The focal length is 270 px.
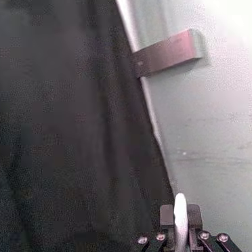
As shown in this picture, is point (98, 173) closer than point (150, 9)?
No

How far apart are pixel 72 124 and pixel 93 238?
1.192 ft

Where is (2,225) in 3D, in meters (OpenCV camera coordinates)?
(-0.351, 0.288, 0.833)

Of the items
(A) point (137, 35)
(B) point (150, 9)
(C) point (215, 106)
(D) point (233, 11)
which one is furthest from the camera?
(A) point (137, 35)

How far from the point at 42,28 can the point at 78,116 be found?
0.297m

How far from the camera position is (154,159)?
0.958m

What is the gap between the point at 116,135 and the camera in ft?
3.152

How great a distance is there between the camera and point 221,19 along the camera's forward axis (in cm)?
68.3

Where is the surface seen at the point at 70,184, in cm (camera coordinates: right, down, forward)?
(-17.9, 19.2, 91.9)

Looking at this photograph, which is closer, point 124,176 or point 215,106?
point 215,106

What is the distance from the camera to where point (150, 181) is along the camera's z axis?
38.35 inches

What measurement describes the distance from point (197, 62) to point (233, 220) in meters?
0.513

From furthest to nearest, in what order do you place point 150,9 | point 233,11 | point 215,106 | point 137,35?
point 137,35, point 150,9, point 215,106, point 233,11

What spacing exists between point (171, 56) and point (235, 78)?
0.205 m

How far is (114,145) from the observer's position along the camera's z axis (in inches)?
37.93

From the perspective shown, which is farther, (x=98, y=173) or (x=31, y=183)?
(x=98, y=173)

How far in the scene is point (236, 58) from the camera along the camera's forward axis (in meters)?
0.684

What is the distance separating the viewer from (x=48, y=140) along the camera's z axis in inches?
34.64

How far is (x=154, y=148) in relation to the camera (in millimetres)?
961

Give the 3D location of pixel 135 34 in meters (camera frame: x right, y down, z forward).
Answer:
(0.035, -0.325, 0.931)

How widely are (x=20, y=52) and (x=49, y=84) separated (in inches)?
4.83

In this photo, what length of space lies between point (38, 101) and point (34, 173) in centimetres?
22.1

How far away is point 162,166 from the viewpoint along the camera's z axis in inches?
37.99
